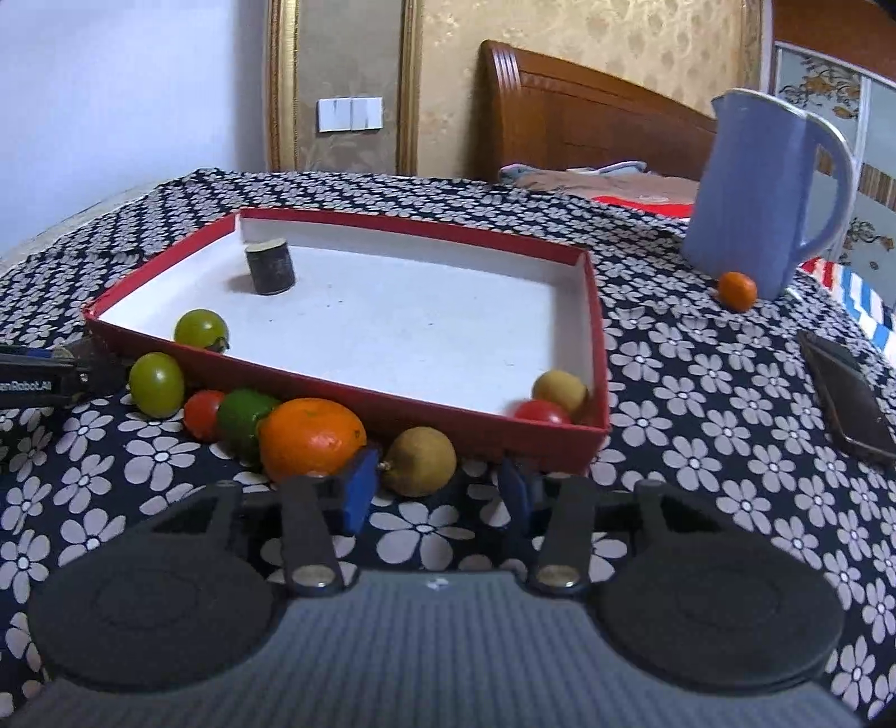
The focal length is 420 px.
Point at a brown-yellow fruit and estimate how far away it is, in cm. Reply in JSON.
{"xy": [420, 458], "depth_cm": 15.1}
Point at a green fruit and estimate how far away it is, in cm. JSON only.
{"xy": [243, 418], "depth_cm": 16.6}
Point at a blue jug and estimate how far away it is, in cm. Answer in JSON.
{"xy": [761, 196], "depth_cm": 32.8}
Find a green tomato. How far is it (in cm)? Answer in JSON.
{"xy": [157, 384], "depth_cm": 17.9}
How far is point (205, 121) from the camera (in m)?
0.851
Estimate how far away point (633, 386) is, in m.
0.230
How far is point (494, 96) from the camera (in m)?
1.076
